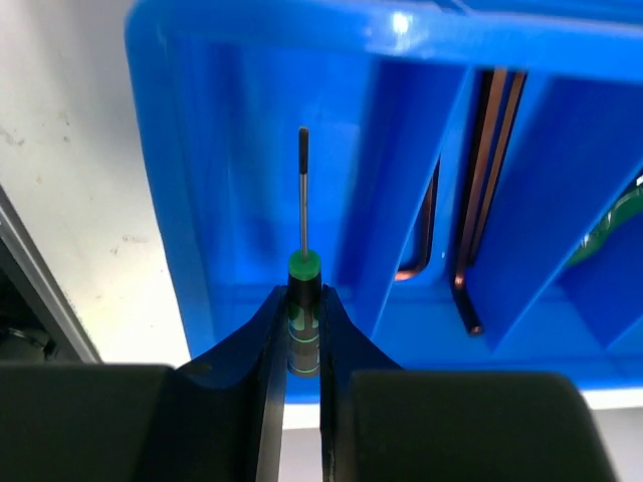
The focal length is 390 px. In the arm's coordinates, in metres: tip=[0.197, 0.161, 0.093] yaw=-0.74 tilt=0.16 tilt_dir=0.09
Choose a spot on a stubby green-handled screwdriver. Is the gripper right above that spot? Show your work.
Stubby green-handled screwdriver: at (304, 263)
Spot straight below the gripper: (293, 173)
Offset right in the picture: about 0.001 m
Offset up in the picture: about 0.018 m, ignoring height (the point only appears below the landing spot because of the viewpoint)
Picture right, in the arm's axes = (cos(yaw), sin(yaw)) = (cos(-0.74), sin(-0.74)) = (0.738, -0.674)
Picture up, in the arm's axes = (-sin(yaw), cos(yaw)) = (0.674, 0.738)
Move = offset right * picture right + offset up * picture up = 0.001 * (0.738, -0.674) + 0.018 * (0.674, 0.738) = (0.013, 0.013) m
New position = tip + move = (0.197, 0.161) + (0.013, 0.013) = (0.210, 0.174) m
Length of the move = sqrt(0.013^2 + 0.013^2) = 0.018 m
Lined up (within 0.02 m)? 0.018 < 0.02, so yes
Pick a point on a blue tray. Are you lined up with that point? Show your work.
Blue tray: at (380, 75)
Spot straight below the gripper: (293, 173)
Offset right in the picture: about 0.041 m
Offset up in the picture: about 0.051 m
Picture right, in the arm's axes = (cos(yaw), sin(yaw)) = (cos(-0.74), sin(-0.74)) = (0.738, -0.674)
Picture up, in the arm's axes = (-sin(yaw), cos(yaw)) = (0.674, 0.738)
Move = offset right * picture right + offset up * picture up = 0.041 * (0.738, -0.674) + 0.051 * (0.674, 0.738) = (0.065, 0.010) m
New position = tip + move = (0.197, 0.161) + (0.065, 0.010) = (0.262, 0.171) m
Length of the move = sqrt(0.065^2 + 0.010^2) = 0.066 m
Lined up (within 0.02 m)? 0.066 >= 0.02, so no
